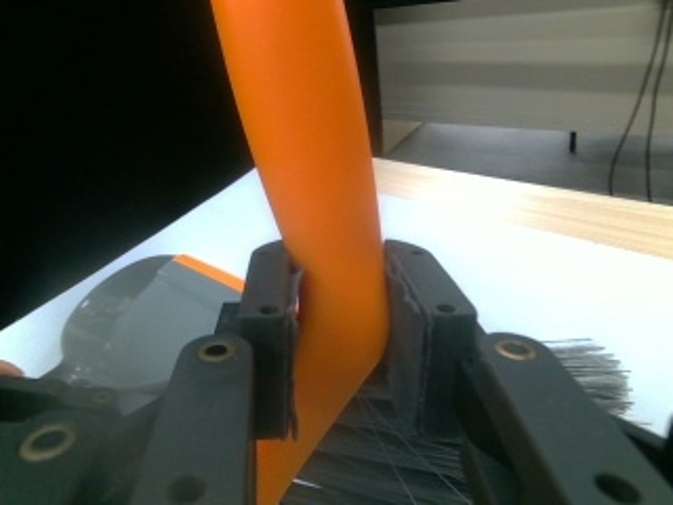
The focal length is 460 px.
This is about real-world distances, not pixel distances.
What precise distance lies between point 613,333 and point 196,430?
306 mm

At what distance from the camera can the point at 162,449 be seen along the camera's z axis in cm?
4.8

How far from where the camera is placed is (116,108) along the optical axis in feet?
2.675

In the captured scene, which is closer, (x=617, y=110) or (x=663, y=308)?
(x=663, y=308)

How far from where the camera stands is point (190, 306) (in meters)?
0.382

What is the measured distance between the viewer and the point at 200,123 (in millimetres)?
994

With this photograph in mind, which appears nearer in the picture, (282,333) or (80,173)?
(282,333)

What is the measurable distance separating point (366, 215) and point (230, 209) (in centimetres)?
44.7

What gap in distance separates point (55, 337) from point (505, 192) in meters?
0.445

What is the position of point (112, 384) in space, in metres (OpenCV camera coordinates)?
(-0.153, 0.090, 0.299)

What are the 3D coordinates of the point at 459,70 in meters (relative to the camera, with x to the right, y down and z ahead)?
(0.367, -0.550, 1.412)

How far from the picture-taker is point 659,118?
1.233m

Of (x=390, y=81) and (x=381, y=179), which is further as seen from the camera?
(x=390, y=81)

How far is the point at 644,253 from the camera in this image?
0.344 m

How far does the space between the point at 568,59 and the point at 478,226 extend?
109.0 centimetres

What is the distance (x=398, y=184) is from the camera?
0.523m

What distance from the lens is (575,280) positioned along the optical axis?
0.335 m

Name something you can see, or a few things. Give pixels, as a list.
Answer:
- soft bristles (587,371)
